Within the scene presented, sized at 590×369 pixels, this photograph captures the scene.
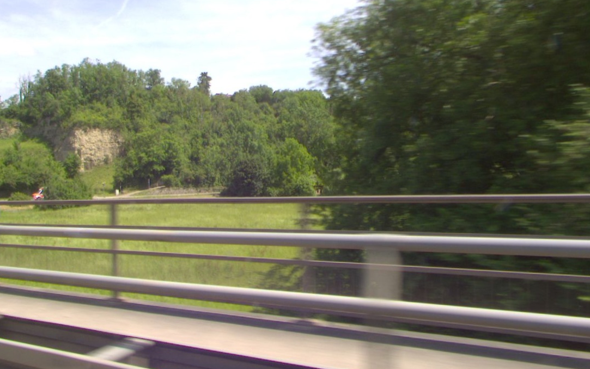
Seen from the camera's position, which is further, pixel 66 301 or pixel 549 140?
pixel 66 301

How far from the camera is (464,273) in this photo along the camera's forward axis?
9745mm

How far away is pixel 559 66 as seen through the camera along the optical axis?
9798 millimetres

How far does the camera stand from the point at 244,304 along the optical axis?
990 inches

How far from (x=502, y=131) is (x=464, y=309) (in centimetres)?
405

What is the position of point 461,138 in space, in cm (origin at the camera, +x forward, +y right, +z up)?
(1191, 338, 91)

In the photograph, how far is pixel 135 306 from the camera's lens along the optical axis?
2326 centimetres

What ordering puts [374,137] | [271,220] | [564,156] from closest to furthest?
1. [564,156]
2. [374,137]
3. [271,220]

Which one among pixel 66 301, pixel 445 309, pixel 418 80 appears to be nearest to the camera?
pixel 445 309

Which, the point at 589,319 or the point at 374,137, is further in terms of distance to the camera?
the point at 374,137

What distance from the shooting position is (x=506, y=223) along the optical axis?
945 cm

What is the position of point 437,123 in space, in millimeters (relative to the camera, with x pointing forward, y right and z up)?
(12957, 3165, 1324)

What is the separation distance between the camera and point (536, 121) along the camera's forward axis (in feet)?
34.8

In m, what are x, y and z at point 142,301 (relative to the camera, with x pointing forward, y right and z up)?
(24.11, -7.15, -5.28)

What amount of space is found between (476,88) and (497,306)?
4202 millimetres

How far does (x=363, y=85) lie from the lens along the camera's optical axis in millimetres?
19334

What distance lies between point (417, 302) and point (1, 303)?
7135mm

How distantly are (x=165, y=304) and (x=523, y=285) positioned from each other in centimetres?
1824

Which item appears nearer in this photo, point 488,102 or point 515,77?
point 515,77

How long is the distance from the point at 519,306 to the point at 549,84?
12.4 feet

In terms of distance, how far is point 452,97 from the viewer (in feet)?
40.2

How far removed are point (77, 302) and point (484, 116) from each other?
62.8ft

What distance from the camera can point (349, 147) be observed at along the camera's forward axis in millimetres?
20986
